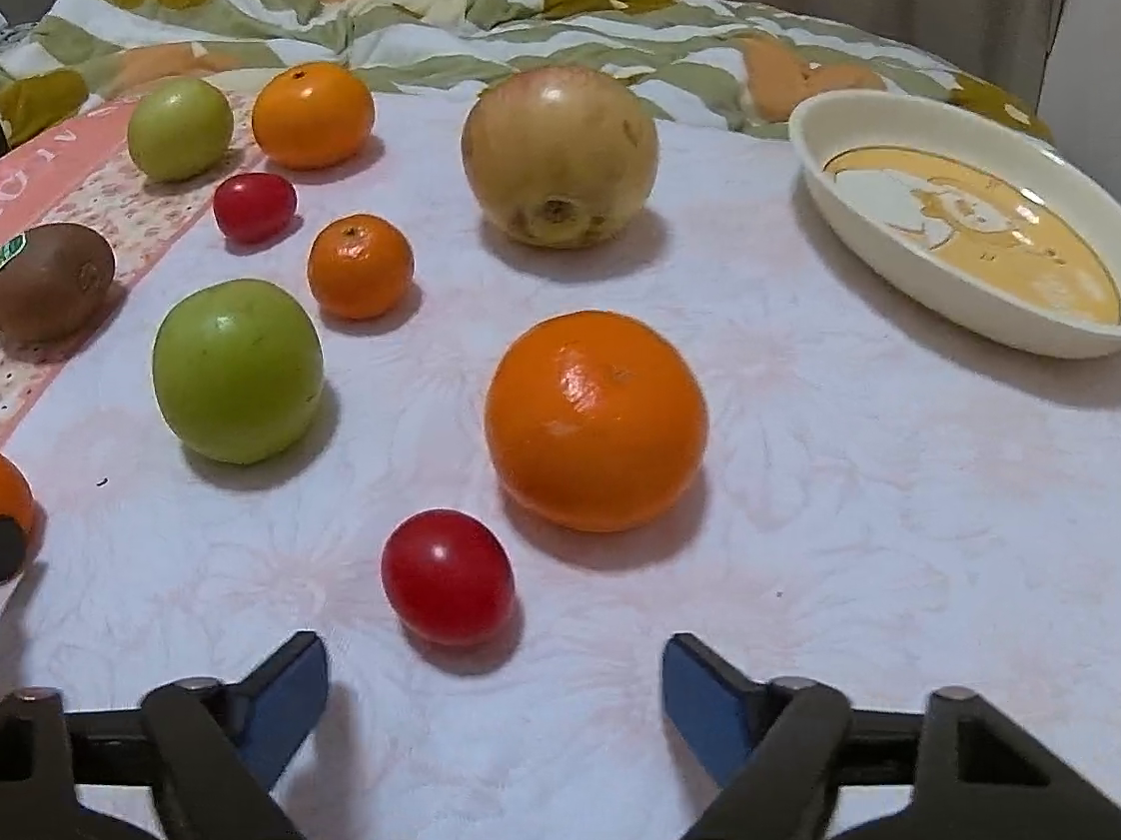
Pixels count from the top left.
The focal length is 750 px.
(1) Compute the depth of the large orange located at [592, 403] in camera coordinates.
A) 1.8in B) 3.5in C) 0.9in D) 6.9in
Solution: D)
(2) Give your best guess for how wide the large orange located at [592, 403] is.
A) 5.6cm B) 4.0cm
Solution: A)
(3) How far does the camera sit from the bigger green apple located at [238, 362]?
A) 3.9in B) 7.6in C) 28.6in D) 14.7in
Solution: B)
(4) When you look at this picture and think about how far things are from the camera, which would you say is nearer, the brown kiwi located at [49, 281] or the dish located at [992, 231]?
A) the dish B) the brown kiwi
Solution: B)
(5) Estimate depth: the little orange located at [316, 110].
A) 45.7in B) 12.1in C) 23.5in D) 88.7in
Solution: B)
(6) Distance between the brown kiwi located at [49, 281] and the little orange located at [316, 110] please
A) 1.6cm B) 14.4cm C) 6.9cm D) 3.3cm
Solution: B)
